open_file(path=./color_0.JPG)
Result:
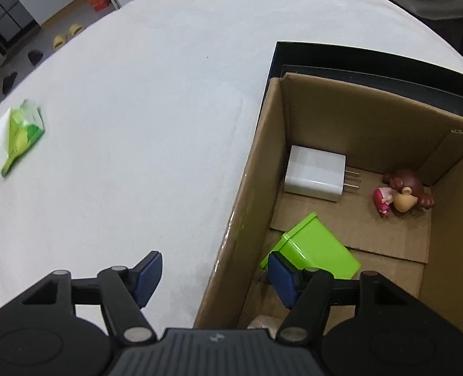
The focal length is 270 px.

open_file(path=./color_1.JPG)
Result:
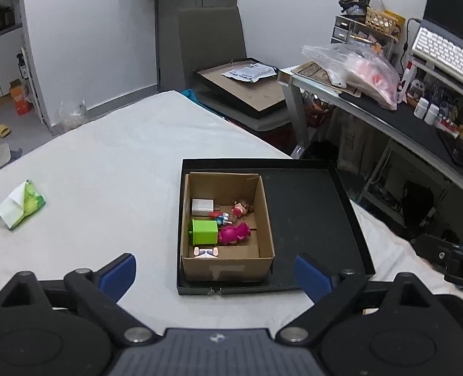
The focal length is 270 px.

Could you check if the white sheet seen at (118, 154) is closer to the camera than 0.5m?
No.
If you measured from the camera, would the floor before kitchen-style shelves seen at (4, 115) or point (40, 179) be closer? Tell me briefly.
Closer: point (40, 179)
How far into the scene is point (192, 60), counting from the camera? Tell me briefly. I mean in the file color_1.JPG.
Around 1.037m.
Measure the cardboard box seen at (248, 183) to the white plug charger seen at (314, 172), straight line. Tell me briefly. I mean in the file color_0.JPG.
About 0.083m apart.
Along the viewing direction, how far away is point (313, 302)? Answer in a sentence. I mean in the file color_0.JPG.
It's 0.075m away.
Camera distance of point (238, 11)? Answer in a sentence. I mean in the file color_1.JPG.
That's 1.136m.
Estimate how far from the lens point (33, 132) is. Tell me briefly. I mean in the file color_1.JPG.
Roughly 1.496m.
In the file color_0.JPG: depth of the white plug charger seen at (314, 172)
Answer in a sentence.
It's 0.194m away.
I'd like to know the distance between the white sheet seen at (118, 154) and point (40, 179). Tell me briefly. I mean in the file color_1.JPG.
Somewhere around 0.247m.
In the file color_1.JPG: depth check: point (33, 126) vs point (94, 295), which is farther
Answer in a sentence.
The more distant is point (33, 126).
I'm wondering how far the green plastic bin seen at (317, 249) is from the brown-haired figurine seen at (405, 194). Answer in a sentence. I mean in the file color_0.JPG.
It's about 0.081m.
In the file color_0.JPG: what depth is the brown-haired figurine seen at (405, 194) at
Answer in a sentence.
That's 0.164m.
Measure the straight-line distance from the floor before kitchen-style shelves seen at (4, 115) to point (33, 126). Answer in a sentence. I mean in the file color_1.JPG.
My estimate is 0.577m.
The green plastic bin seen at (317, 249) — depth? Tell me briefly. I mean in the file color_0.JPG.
Somewhere near 0.158m.
